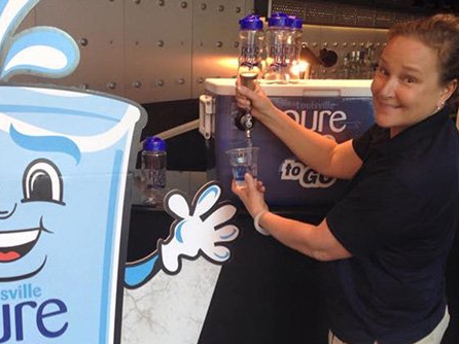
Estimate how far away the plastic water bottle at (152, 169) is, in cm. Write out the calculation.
Endpoints: (154, 136), (154, 203)
Physical span ≈ 17.9 cm
Span in the image = 203 - 136 = 67 px
Focal length ≈ 680 px
Depth = focal length × physical span / span in the image = 680 × 17.9 / 67 = 181.7 cm
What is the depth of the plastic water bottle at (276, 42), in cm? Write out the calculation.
Endpoints: (279, 12), (276, 80)
Physical span ≈ 18.3 cm
Span in the image = √((279 - 276)² + (80 - 12)²) = 68 px
Depth = focal length × physical span / span in the image = 680 × 18.3 / 68 = 183.0 cm
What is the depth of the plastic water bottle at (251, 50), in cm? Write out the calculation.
Endpoints: (251, 14), (251, 78)
Physical span ≈ 17.0 cm
Span in the image = 78 - 14 = 64 px
Depth = focal length × physical span / span in the image = 680 × 17.0 / 64 = 180.6 cm
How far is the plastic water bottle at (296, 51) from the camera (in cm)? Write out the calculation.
Endpoints: (295, 15), (296, 80)
Physical span ≈ 17.5 cm
Span in the image = √((296 - 295)² + (80 - 15)²) = 65 px
Depth = focal length × physical span / span in the image = 680 × 17.5 / 65 = 183.1 cm
